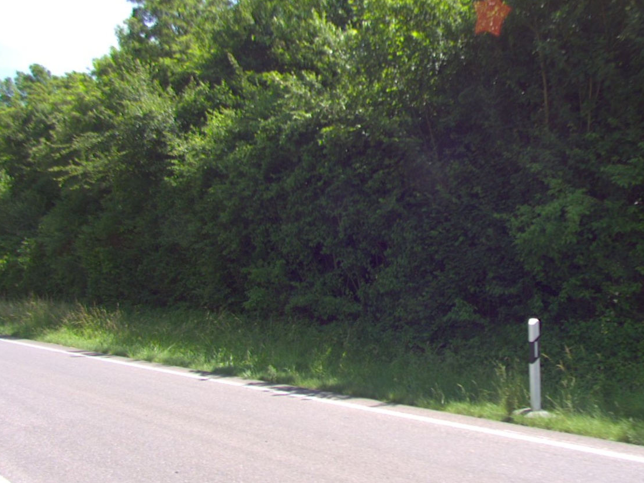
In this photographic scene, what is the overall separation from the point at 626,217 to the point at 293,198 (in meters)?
8.54

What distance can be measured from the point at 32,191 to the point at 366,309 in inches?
1378

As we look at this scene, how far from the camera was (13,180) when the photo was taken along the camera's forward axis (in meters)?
43.1

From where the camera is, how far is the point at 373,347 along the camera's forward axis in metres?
11.9

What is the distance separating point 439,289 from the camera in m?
12.4

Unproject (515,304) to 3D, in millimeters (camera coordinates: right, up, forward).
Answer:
(3935, -1235, 11420)

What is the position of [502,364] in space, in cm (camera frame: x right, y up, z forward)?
(321, -212, 1000)

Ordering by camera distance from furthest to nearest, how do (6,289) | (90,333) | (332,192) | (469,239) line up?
(6,289) > (90,333) > (332,192) > (469,239)

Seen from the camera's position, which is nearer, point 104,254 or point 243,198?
point 243,198

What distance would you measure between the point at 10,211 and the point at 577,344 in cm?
3688

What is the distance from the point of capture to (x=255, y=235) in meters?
17.4

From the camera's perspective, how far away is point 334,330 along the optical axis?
14.3 metres

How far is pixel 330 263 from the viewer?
16646mm

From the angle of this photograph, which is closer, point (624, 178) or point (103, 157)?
point (624, 178)

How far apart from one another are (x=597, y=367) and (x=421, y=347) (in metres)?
3.77

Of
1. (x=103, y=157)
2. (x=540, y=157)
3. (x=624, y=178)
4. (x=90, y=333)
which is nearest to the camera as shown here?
(x=624, y=178)

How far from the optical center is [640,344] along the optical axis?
9.07 m

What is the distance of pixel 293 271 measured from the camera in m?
16.9

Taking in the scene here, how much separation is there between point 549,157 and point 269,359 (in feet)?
21.3

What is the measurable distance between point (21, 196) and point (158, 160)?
25.1 meters

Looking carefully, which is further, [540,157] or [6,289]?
[6,289]

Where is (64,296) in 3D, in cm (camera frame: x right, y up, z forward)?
(-1264, -273, 3042)

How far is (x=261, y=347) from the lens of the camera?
12654 millimetres
